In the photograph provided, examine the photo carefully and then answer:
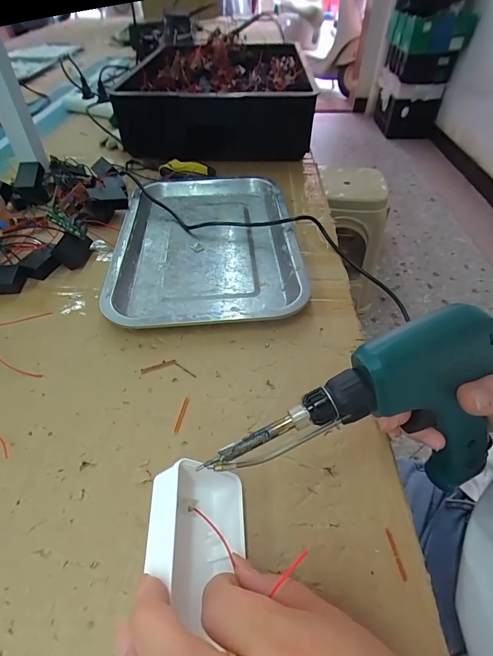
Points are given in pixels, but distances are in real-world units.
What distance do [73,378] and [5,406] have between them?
0.177ft

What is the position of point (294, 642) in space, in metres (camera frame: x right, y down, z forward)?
(0.019, 0.121, 0.136)

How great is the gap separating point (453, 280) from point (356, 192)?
0.85 meters

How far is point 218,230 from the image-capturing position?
18.18 inches

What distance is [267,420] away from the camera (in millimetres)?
278

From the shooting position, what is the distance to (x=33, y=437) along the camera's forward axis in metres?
0.27

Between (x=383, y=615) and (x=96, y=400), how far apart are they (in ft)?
0.80

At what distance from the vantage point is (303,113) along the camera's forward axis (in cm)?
57.6

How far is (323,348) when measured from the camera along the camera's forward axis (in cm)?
32.8

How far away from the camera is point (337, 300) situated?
37.2 centimetres

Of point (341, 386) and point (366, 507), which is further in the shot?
point (366, 507)

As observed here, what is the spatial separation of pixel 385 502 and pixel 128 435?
0.623 feet

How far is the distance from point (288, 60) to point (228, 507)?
86.6 cm

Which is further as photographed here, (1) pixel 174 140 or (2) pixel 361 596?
(1) pixel 174 140

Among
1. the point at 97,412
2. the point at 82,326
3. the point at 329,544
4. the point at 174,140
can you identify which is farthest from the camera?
the point at 174,140

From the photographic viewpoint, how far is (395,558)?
21.3 centimetres

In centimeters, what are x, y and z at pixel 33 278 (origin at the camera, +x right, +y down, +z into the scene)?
(-24.5, -5.7, 40.3)

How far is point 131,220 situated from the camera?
0.46m

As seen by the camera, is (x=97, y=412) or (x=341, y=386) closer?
(x=341, y=386)

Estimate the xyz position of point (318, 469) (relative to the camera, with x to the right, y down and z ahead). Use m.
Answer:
(0.051, 0.101, 0.251)

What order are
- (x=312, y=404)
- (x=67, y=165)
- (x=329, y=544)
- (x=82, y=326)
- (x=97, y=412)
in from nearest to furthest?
(x=312, y=404) → (x=329, y=544) → (x=97, y=412) → (x=82, y=326) → (x=67, y=165)

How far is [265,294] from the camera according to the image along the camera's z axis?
379 mm

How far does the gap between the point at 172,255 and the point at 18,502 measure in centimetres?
28.5
